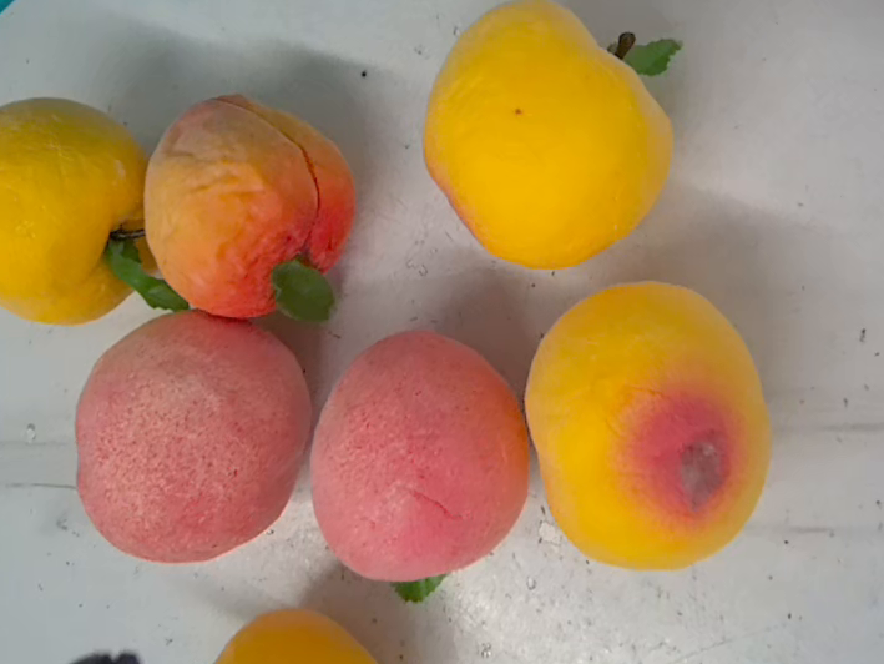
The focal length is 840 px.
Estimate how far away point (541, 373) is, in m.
0.250
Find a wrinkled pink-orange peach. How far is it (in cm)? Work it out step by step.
Position in the image: (247, 182)
Edges: (146, 174), (341, 249)
Size in pixels = sqrt((341 - 146)^2 + (249 - 174)^2) = 209 px
Physical size ≈ 6.8 cm
Depth = focal length * physical size / size in pixels = 840 * 6.8 / 209 = 27.3 cm
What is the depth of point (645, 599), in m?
0.294
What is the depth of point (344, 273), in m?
0.329
